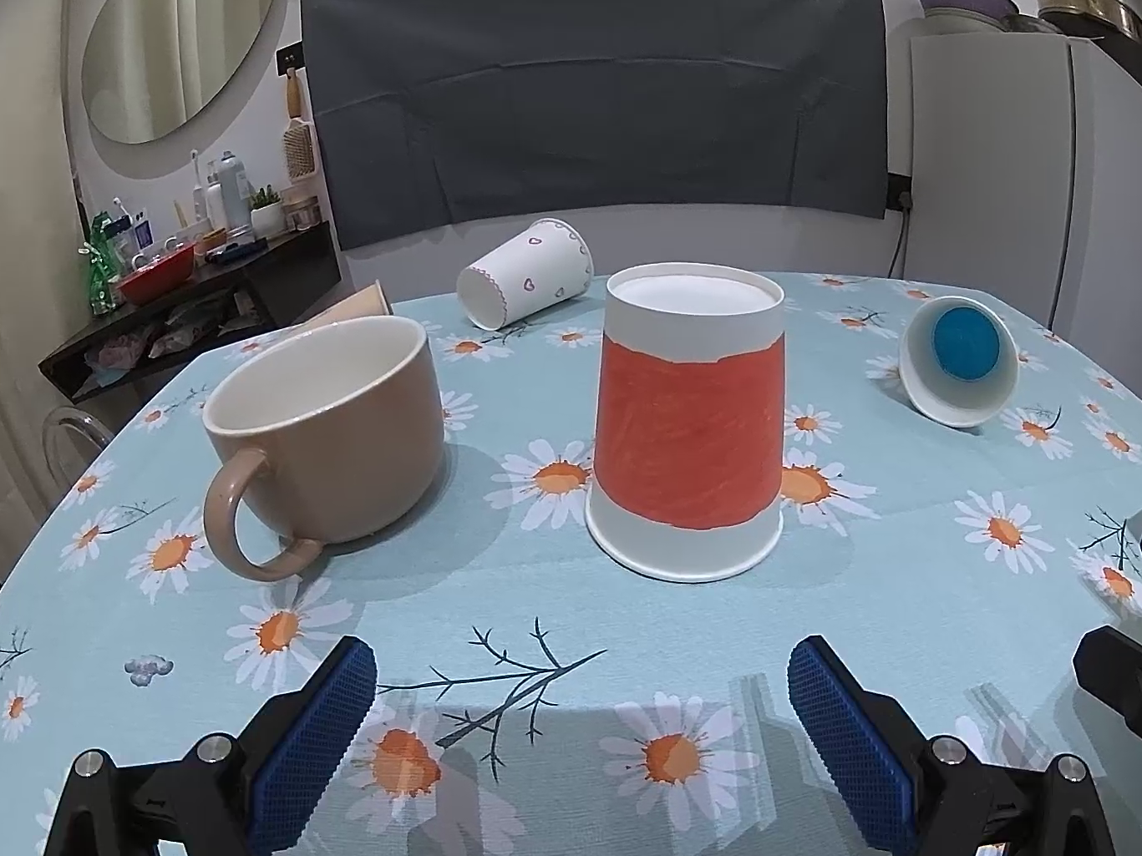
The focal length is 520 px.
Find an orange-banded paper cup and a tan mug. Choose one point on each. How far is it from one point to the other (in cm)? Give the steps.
Orange-banded paper cup: pixel (689, 433), depth: about 14.2 cm
Tan mug: pixel (322, 430), depth: about 15.0 cm
Gap in the image plane: about 11.3 cm
Depth gap = 15.0 - 14.2 = 0.8 cm
Straight-line distance = sqrt(gap in the image plane^2 + depth gap^2) = sqrt(11.3^2 + 0.8^2) = 11.3 cm
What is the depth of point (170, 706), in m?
0.134
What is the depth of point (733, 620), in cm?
15.7
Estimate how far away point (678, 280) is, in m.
0.146
